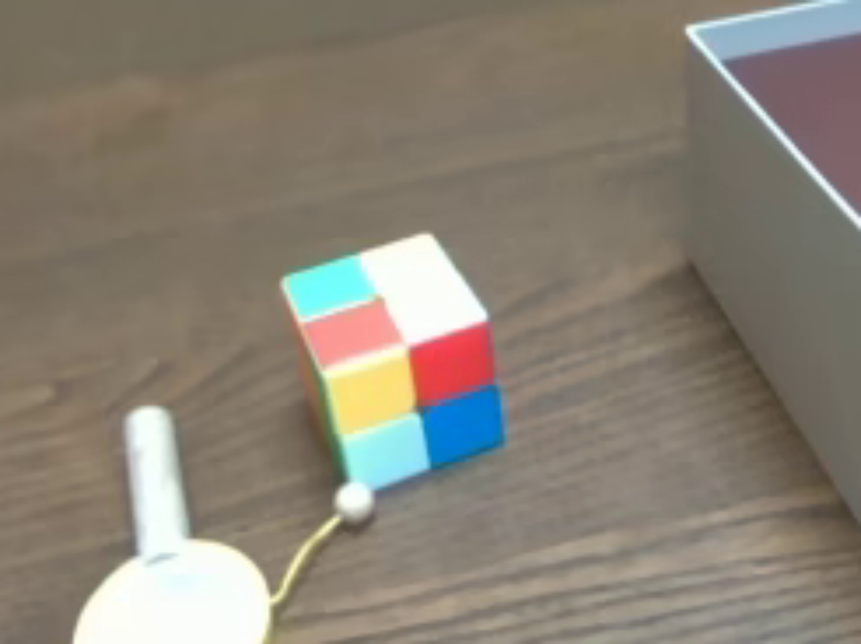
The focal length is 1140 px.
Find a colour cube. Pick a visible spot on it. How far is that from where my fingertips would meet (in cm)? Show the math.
Where the fingertips would meet: at (485, 603), depth ≈ 9.5 cm
Colour cube: at (390, 316), depth ≈ 32.4 cm
Ahead = object depth − fingertip depth = 32.4 − 9.5 = 22.9 cm
Right of the fingertips ≈ -3.0 cm
Down from the fingertips ≈ -0.1 cm
Straight-line distance = √(ahead² + right² + down²) = √(22.9² + (-3.0)² + (-0.1)²) = 23.1 cm
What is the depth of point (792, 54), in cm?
38.1
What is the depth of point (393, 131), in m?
0.524
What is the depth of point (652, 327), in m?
0.389
